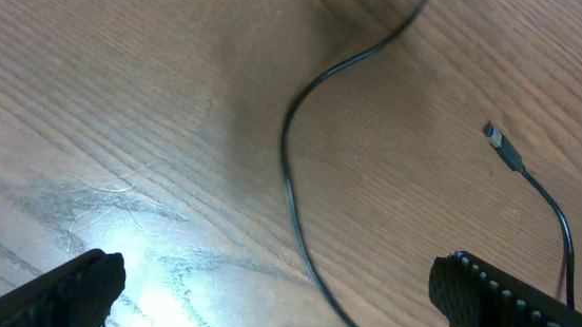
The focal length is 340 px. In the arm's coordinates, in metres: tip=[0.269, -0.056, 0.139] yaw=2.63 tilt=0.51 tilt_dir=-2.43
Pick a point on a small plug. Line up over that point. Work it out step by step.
Small plug: pixel (499, 140)
Spot straight below the gripper: (238, 202)
Gap right in the image: about 0.210 m
Gap up in the image: about 0.048 m
Image right, in the arm's axes = (cos(yaw), sin(yaw)) = (cos(2.63), sin(2.63)) = (-0.872, 0.490)
Image up, in the arm's axes = (-sin(yaw), cos(yaw)) = (-0.490, -0.872)
Move = gap right * image right + gap up * image up = 0.210 * (-0.872, 0.490) + 0.048 * (-0.490, -0.872) = (-0.207, 0.061) m
Goal = tip + move = (0.269, -0.056) + (-0.207, 0.061) = (0.062, 0.005) m
Distance to move = sqrt((-0.207)^2 + 0.061^2) = 0.216 m
Already lined up (within 0.02 m)? 0.216 >= 0.02, so no
